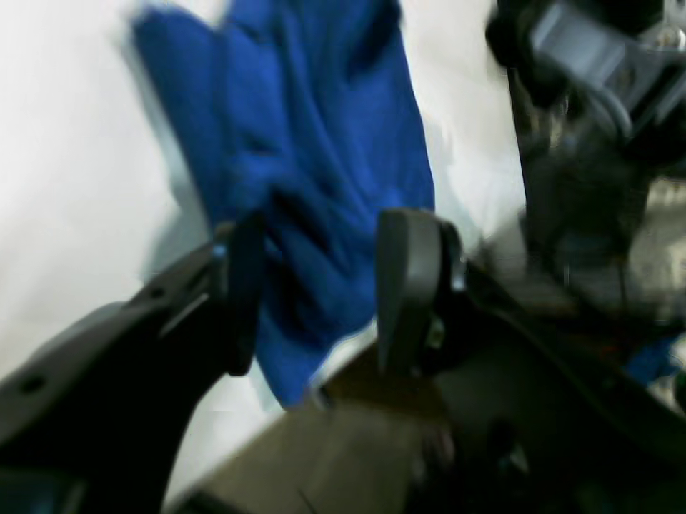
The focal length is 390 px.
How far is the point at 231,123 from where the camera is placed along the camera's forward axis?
0.167 m

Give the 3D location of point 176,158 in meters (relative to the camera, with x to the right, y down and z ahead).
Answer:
(-0.075, -0.045, 0.174)

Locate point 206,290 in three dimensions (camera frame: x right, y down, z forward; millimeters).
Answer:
(-30, 8, 85)

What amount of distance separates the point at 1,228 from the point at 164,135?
0.072m

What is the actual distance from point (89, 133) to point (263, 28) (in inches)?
3.50

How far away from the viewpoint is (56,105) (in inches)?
5.52

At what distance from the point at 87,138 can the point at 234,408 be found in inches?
5.22

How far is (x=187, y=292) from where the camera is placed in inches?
3.26

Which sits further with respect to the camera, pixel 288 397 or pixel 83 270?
pixel 288 397

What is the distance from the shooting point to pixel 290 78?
0.578 feet

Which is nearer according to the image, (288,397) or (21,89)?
(21,89)

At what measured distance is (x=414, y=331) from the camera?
0.089 metres

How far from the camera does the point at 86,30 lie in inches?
5.83

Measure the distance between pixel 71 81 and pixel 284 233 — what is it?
3.92 inches

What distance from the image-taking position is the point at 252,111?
169 millimetres

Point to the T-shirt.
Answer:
(299, 170)

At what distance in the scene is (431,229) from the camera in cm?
9.0
